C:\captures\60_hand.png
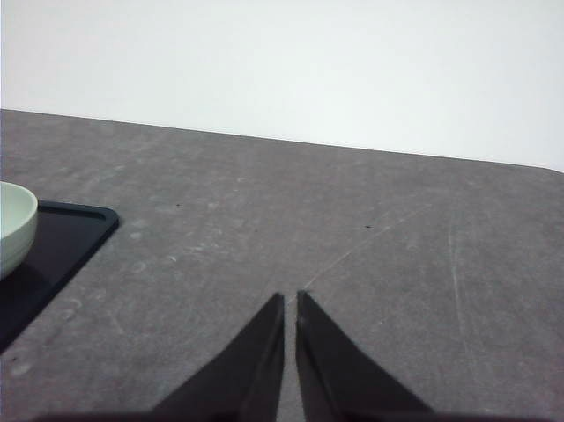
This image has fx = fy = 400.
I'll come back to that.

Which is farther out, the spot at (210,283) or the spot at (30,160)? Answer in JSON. {"estimate": "spot at (30,160)"}
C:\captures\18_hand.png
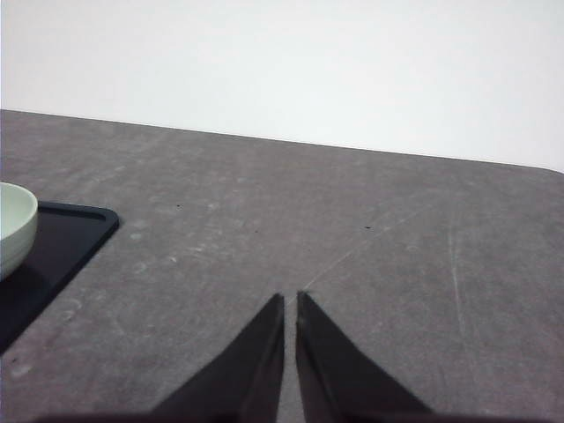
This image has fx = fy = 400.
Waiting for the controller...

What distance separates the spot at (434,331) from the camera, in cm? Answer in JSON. {"estimate_cm": 32.5}
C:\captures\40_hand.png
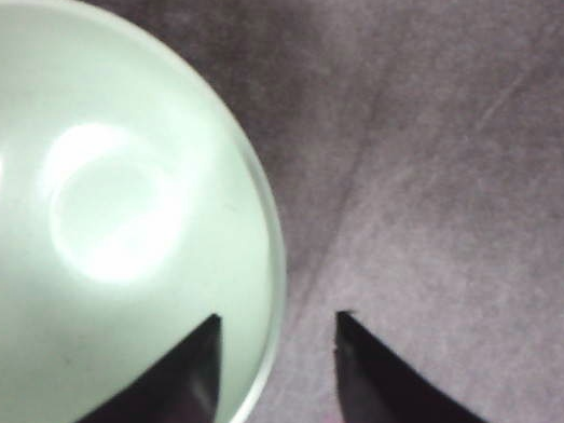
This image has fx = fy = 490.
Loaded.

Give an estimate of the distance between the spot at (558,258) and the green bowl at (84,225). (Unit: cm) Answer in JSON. {"estimate_cm": 16.5}
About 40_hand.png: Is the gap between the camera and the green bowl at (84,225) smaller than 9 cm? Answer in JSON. {"estimate": false}
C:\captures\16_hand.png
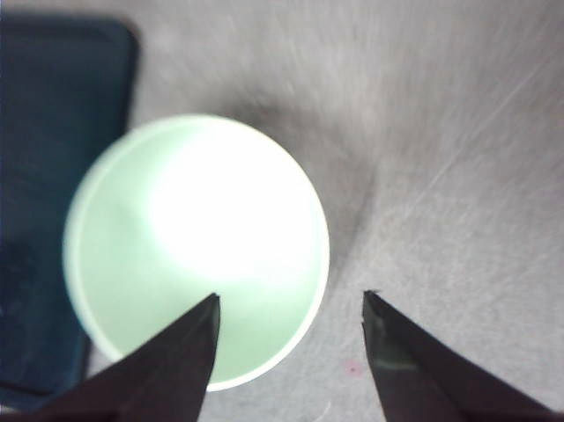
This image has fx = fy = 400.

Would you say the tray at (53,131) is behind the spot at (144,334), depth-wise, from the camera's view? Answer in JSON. {"estimate": true}
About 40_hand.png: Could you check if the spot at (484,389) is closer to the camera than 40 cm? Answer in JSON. {"estimate": true}
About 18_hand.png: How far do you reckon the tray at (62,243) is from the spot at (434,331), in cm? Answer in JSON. {"estimate_cm": 34.4}
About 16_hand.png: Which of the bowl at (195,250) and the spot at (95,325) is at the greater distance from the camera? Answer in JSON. {"estimate": "bowl at (195,250)"}
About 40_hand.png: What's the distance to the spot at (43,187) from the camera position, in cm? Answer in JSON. {"estimate_cm": 18.1}
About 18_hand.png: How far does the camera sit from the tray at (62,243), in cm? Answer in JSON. {"estimate_cm": 38.1}
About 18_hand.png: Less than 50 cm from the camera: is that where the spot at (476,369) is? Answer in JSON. {"estimate": true}
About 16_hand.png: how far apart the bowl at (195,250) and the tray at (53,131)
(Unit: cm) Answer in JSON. {"estimate_cm": 12.7}
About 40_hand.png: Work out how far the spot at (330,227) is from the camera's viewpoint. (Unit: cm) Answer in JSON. {"estimate_cm": 16.9}
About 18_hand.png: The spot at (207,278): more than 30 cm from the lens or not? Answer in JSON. {"estimate": true}
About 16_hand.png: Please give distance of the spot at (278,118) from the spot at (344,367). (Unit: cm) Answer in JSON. {"estimate_cm": 15.8}
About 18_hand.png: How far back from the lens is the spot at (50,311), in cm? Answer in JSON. {"estimate_cm": 30.7}
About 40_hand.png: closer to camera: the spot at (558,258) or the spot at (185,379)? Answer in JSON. {"estimate": "spot at (185,379)"}
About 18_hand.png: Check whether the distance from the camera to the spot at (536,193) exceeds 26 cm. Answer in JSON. {"estimate": true}
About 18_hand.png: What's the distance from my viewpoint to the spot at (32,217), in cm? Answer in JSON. {"estimate_cm": 30.9}
